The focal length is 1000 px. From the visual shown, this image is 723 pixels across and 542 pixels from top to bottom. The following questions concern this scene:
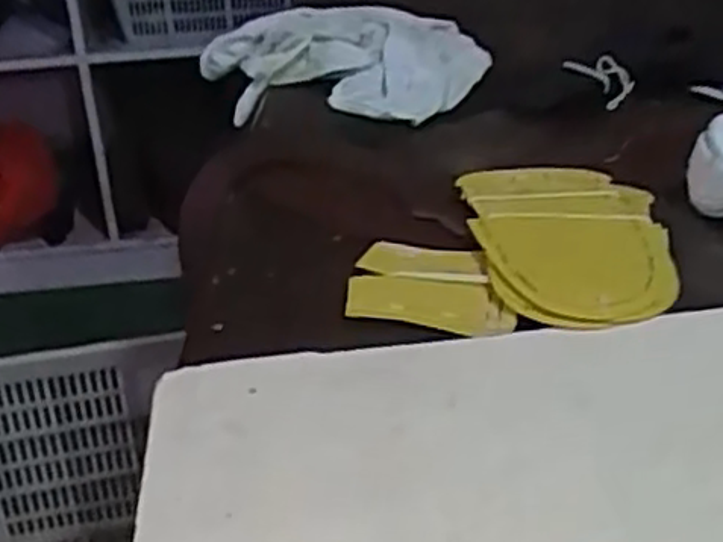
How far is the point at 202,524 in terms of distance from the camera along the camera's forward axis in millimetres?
367

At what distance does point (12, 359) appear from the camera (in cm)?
134.5

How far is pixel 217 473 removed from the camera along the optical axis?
39.7 cm

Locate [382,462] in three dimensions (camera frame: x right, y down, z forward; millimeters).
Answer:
(8, 75, 393)

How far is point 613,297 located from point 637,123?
30.6 cm

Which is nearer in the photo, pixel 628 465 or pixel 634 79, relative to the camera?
pixel 628 465

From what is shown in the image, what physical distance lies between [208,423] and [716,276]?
27.1 centimetres

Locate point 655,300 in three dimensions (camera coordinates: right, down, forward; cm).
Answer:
(14.6, 1.5, 49.6)

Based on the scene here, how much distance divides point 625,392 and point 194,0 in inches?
73.33

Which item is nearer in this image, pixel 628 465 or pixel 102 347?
pixel 628 465

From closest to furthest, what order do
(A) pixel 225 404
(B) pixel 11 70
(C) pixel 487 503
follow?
(C) pixel 487 503 < (A) pixel 225 404 < (B) pixel 11 70

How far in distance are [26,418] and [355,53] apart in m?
0.779

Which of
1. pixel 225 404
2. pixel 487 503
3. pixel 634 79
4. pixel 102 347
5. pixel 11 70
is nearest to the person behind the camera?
pixel 487 503

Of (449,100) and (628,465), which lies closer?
(628,465)

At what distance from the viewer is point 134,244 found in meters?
2.178

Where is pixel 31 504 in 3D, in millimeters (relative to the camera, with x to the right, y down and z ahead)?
(-478, 339, 1447)

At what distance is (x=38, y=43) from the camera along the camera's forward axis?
2448 millimetres

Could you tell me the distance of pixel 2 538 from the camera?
144.4 cm

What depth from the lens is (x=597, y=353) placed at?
0.453 metres

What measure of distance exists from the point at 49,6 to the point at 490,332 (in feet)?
6.830

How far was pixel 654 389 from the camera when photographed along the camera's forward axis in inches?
16.57

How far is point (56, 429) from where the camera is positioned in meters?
1.401

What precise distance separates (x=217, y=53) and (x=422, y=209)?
0.433m
